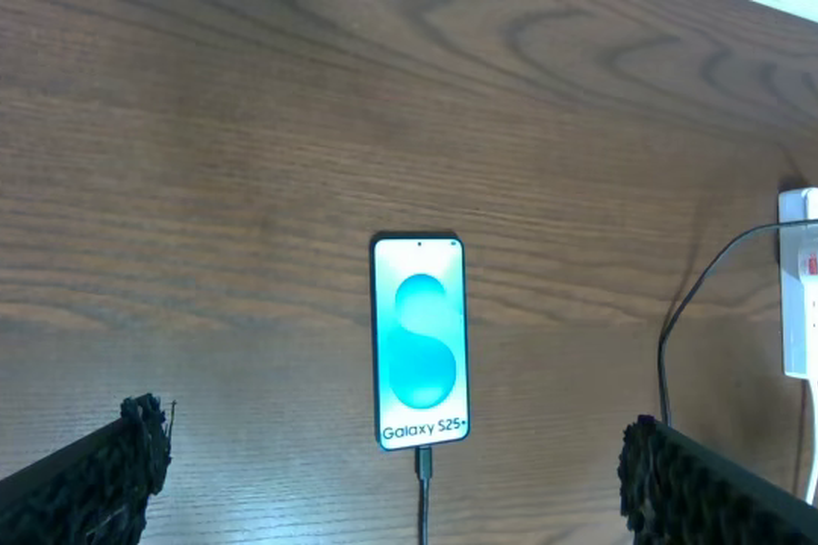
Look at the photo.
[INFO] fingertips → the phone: 280 mm
